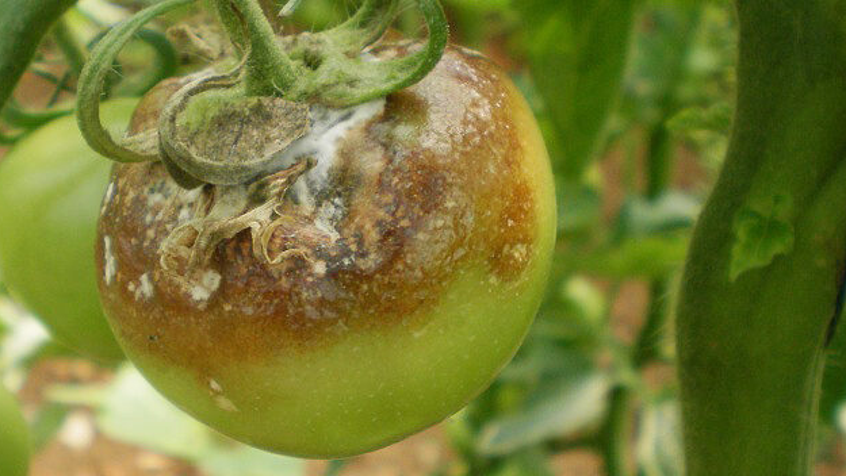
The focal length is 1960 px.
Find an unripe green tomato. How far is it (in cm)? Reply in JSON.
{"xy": [57, 230], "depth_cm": 33.7}
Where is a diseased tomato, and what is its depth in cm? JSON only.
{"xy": [339, 268], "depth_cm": 25.4}
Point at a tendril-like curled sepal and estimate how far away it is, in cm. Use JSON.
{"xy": [271, 122], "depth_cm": 25.9}
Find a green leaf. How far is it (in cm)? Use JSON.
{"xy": [586, 31], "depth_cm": 41.4}
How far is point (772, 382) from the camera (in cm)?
31.2
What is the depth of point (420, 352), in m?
0.260
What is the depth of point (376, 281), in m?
0.255
